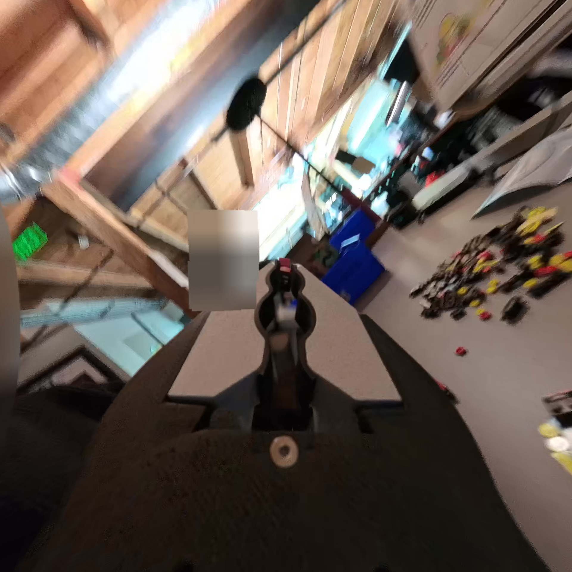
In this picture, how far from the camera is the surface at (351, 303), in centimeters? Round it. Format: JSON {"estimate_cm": 60}
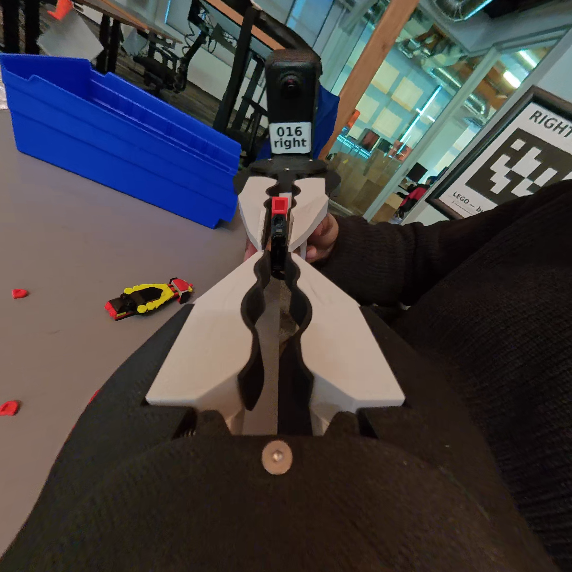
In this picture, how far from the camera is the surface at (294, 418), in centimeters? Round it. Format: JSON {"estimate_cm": 25}
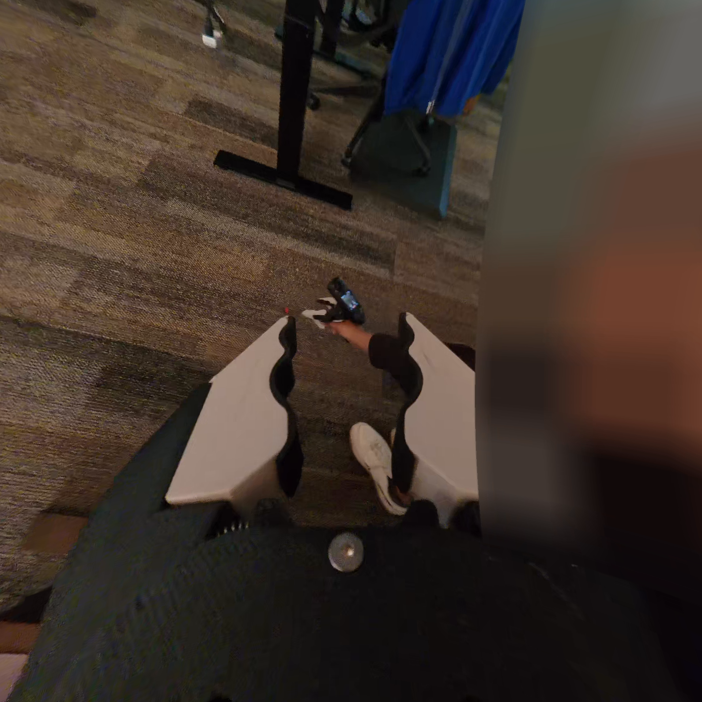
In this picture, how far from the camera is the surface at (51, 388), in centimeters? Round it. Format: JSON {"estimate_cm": 78}
